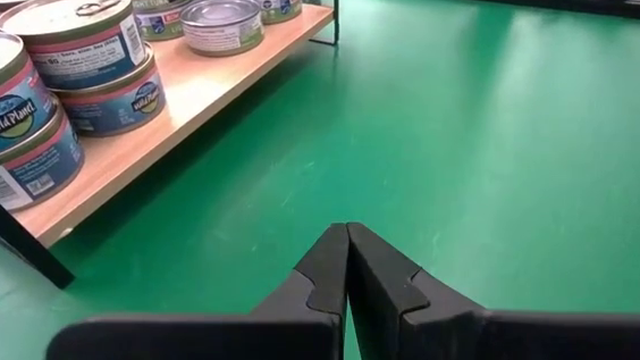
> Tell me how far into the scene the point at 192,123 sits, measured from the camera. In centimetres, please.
Looks like 29.6 cm.
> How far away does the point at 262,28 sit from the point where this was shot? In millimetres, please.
389 mm, roughly.
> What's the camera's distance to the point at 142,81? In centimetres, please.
About 27.3 cm from the camera.
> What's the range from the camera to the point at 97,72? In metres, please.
0.247 m from the camera.
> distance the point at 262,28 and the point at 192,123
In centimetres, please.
Roughly 15.3 cm.
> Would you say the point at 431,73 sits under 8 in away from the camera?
no
